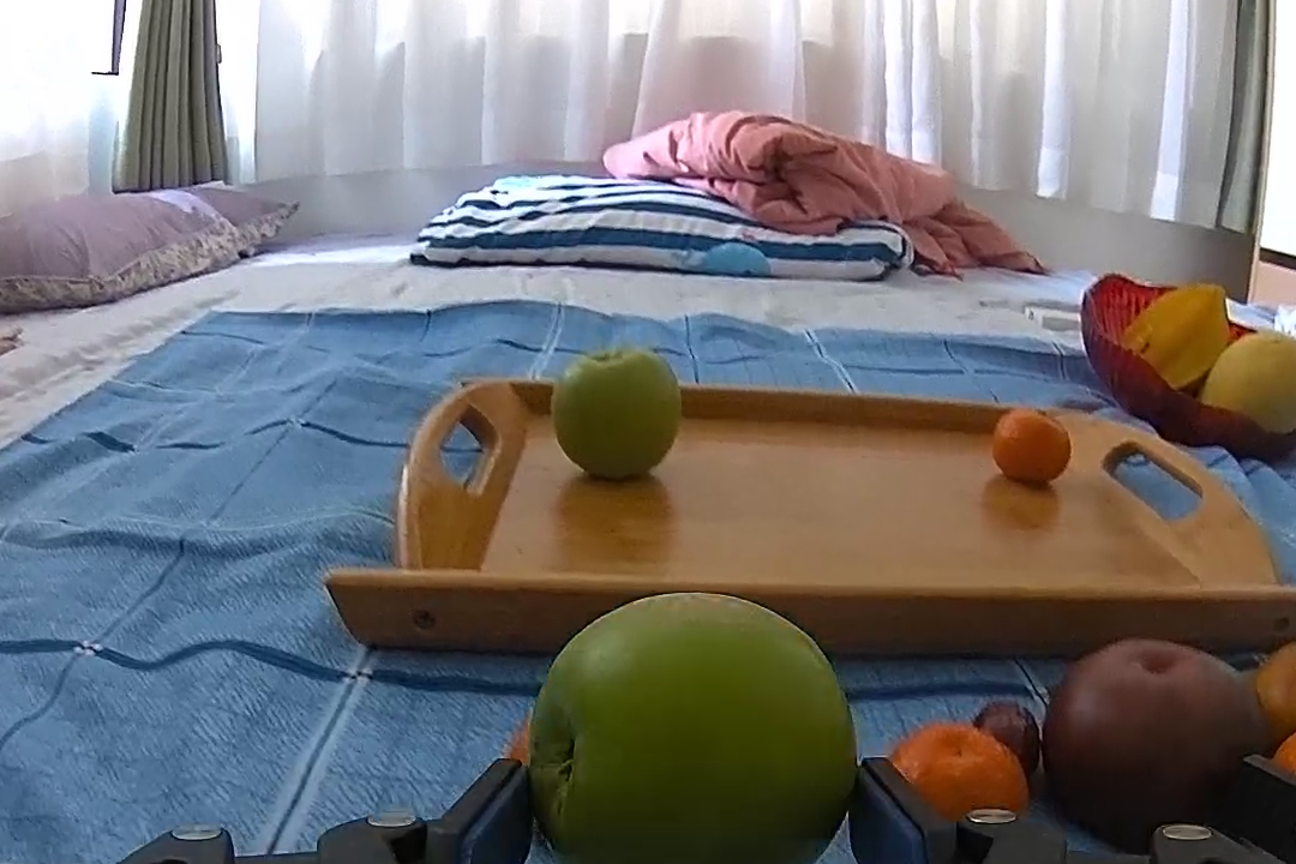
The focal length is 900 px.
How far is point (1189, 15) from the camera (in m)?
1.486
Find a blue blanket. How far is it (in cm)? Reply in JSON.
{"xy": [102, 645], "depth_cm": 25.8}
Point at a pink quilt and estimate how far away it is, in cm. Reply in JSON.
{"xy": [798, 183], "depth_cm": 117.8}
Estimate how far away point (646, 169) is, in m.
1.340
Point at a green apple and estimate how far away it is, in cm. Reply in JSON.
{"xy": [693, 753], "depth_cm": 12.8}
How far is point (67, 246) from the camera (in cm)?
100.6
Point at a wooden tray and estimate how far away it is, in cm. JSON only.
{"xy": [822, 513], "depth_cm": 38.6}
